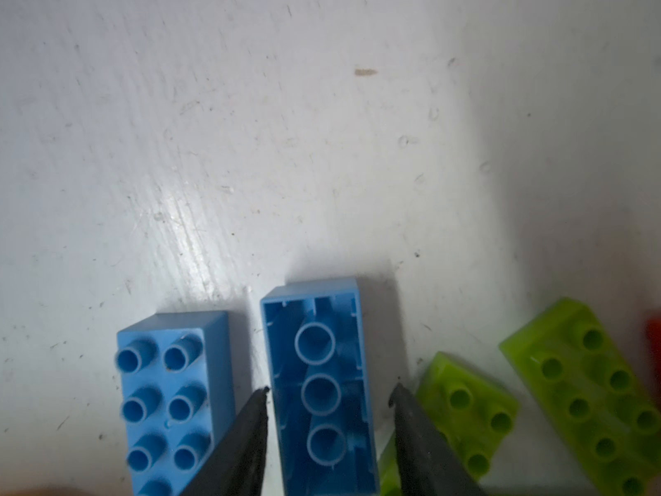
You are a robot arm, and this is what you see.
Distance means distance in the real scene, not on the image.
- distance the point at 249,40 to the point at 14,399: 17.3 centimeters
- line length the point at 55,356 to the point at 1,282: 3.7 centimeters
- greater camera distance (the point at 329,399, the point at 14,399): the point at 14,399
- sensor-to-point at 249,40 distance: 10.6 centimeters
